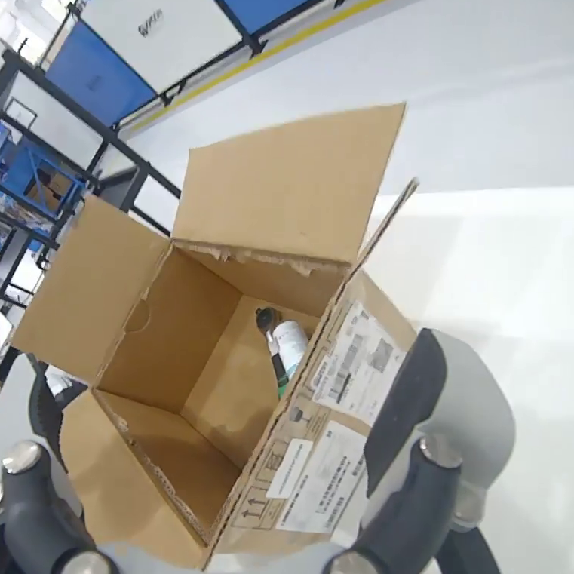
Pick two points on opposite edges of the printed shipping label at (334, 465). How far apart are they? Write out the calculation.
True size ≈ 9.2 cm
Opposite edges: (302, 531), (353, 430)
Size in pixels = sqrt((353 - 302)^2 + (531 - 430)^2) = 113 px
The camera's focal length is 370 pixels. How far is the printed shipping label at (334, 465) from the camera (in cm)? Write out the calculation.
Distance = focal length * true size / size in pixels = 370 * 9.2 / 113 = 30.1 cm
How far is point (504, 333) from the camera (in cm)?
32.0
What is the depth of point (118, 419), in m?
0.405
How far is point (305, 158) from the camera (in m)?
0.316
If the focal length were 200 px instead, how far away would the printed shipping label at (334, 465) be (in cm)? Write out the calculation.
Distance = focal length * true size / size in pixels = 200 * 9.2 / 113 = 16.3 cm
